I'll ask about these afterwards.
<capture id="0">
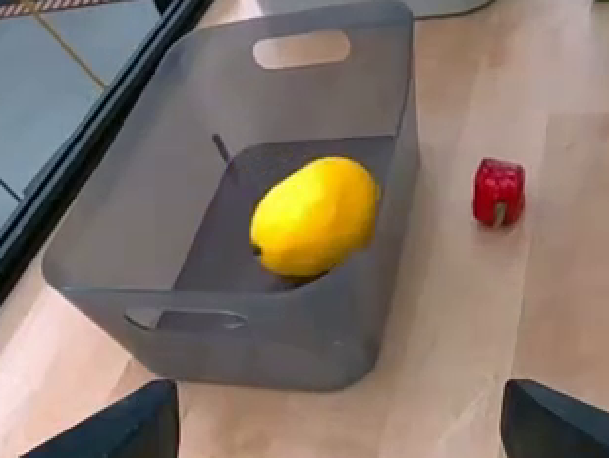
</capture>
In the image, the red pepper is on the right.
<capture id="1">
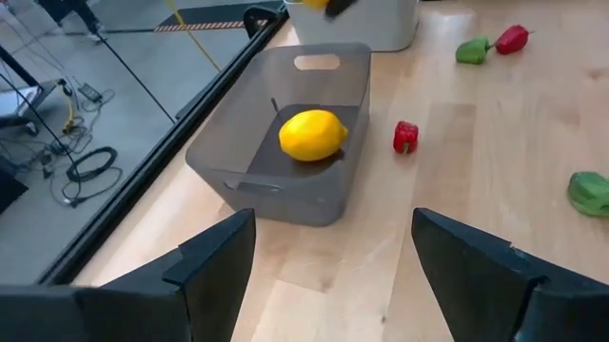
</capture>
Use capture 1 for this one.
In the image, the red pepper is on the right.
